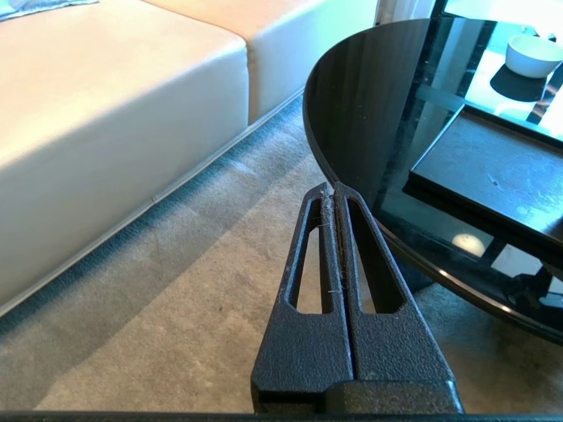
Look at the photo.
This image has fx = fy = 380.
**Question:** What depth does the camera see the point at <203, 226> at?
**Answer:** 106.8 centimeters

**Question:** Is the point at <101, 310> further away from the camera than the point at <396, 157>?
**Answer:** yep

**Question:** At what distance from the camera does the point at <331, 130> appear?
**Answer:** 64.4 centimeters

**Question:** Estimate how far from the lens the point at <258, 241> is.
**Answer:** 103.0 centimeters

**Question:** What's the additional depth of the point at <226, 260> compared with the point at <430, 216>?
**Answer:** 47.0 centimeters

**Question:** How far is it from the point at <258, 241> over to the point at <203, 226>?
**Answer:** 16.1 centimeters

